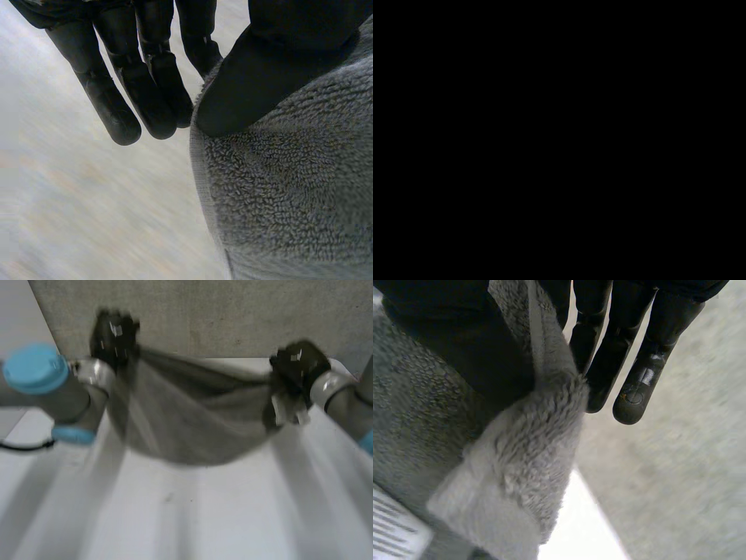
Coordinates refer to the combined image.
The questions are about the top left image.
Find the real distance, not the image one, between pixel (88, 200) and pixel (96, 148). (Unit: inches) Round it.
5 in
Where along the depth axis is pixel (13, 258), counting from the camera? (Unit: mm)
468 mm
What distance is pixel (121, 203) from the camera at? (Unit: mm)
510 mm
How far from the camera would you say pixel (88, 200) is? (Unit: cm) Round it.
50 cm
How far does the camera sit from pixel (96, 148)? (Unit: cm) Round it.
53 cm
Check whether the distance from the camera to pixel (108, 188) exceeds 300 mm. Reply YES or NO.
YES
